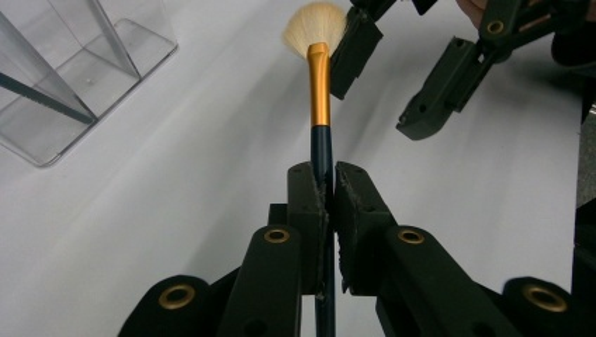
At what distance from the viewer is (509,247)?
18.5 centimetres

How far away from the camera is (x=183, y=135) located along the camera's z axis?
204mm

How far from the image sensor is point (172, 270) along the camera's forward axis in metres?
0.168

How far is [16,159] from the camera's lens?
0.190 m

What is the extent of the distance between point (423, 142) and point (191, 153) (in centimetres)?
15.8

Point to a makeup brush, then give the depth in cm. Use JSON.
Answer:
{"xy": [319, 90], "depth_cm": 9.8}

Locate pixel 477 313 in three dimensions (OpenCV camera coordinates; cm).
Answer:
(2.9, 2.3, 4.8)

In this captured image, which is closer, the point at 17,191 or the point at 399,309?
the point at 399,309

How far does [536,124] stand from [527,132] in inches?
0.47

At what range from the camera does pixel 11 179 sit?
18.4cm

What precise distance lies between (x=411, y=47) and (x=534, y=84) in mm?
102

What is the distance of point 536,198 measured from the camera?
0.200 m

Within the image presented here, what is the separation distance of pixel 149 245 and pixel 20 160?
0.103 meters

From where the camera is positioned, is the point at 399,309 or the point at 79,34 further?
the point at 79,34

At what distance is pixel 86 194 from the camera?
18.3 centimetres

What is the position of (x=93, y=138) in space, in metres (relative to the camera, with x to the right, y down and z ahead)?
(-0.134, -0.020, 0.199)

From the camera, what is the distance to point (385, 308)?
71mm

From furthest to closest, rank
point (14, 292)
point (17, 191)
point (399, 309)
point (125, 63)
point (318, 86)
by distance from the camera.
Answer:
point (125, 63) → point (17, 191) → point (14, 292) → point (318, 86) → point (399, 309)
